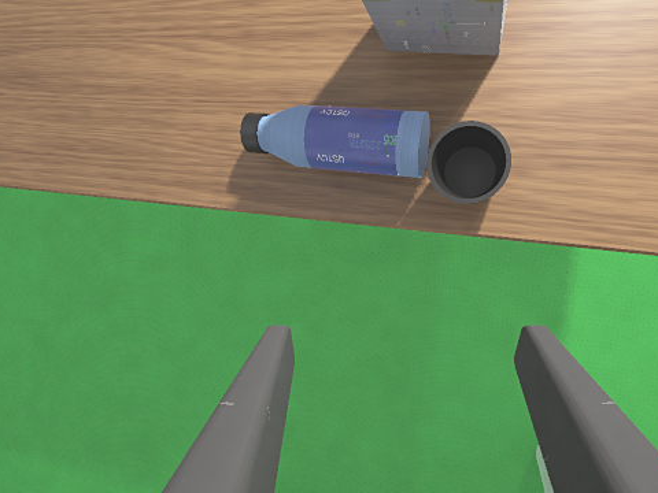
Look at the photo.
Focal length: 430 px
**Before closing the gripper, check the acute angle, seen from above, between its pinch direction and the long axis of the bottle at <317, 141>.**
7 deg.

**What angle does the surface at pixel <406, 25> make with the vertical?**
0 deg.

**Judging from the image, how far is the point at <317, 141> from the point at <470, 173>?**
110 millimetres.

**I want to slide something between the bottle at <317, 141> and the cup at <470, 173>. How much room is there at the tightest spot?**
7 millimetres.

